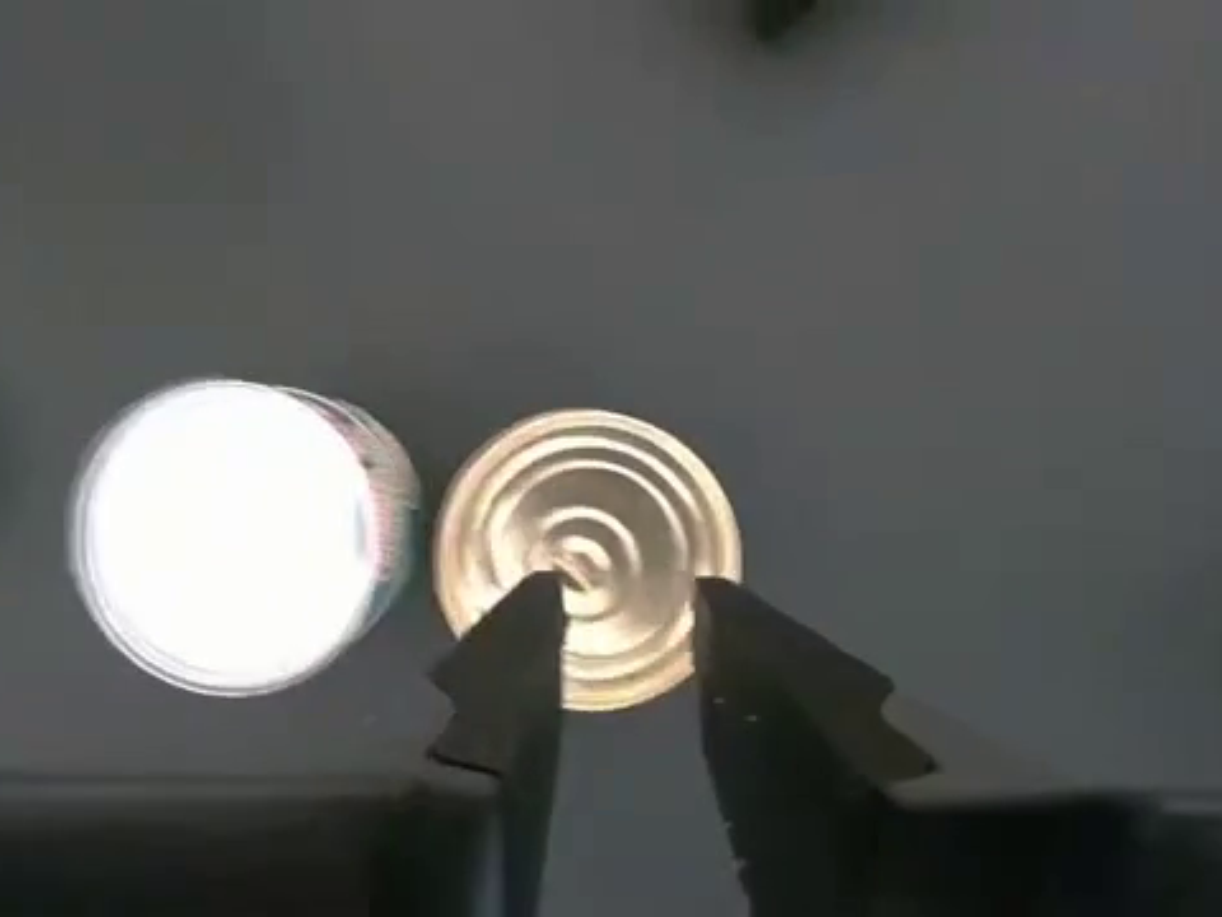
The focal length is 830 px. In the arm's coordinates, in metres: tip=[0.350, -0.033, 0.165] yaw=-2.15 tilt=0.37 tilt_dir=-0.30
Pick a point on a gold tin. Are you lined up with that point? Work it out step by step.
Gold tin: at (584, 497)
Spot straight below the gripper: (635, 528)
Offset right in the image ~ -0.014 m
Offset up in the image ~ 0.009 m
Image right, in the arm's axes = (cos(yaw), sin(yaw)) = (cos(-2.15), sin(-2.15)) = (-0.547, -0.837)
Image up, in the arm's axes = (-sin(yaw), cos(yaw)) = (0.837, -0.547)
Move = offset right * image right + offset up * image up = -0.014 * (-0.547, -0.837) + 0.009 * (0.837, -0.547) = (0.015, 0.007) m
New position = tip + move = (0.350, -0.033) + (0.015, 0.007) = (0.365, -0.026) m
Length of the move = sqrt(0.015**2 + 0.007**2) = 0.017 m
Lined up (within 0.02 m)? 0.017 < 0.02, so yes
